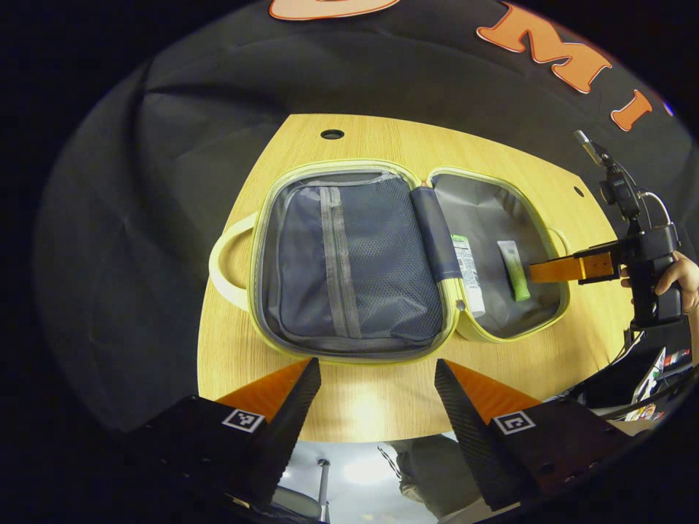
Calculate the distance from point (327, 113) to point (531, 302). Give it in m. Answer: about 0.732 m
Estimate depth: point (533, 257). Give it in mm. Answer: about 326 mm
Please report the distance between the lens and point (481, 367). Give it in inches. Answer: about 10.6 in
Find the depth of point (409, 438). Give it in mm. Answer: about 219 mm
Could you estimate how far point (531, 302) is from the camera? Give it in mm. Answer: about 298 mm
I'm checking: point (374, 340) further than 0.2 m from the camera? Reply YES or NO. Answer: YES
